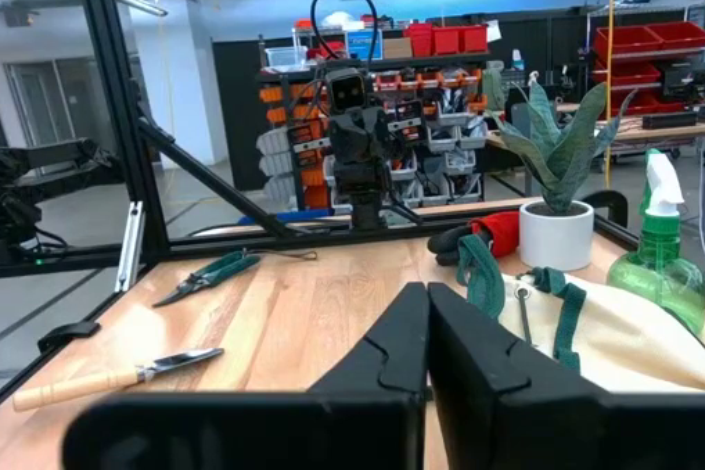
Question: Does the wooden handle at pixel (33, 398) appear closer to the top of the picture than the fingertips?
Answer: no

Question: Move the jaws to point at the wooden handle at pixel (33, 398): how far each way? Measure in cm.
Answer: 31.2 to the left; 22.2 down

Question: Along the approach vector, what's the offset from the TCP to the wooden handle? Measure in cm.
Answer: 21.2

